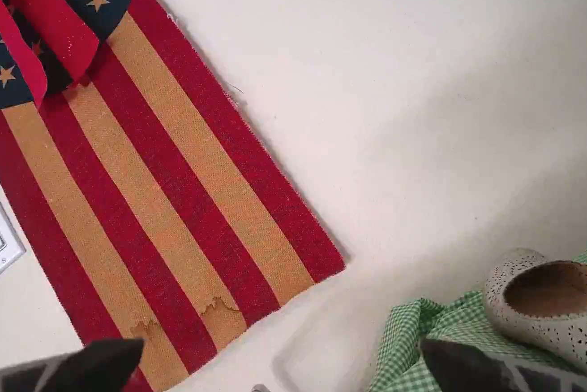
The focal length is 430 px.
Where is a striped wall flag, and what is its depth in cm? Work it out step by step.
Pixel: (167, 229)
Edge pixels: (20, 223), (219, 84)
Apparent span = √((219 - 20)² + (223 - 84)²) = 243 px
True span ≈ 33.3 cm
Distance from the camera = focal length × true span / apparent span = 430 × 33.3 / 243 = 58.9 cm
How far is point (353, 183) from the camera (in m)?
0.538
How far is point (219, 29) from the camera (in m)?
0.583
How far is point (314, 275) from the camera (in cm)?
51.7
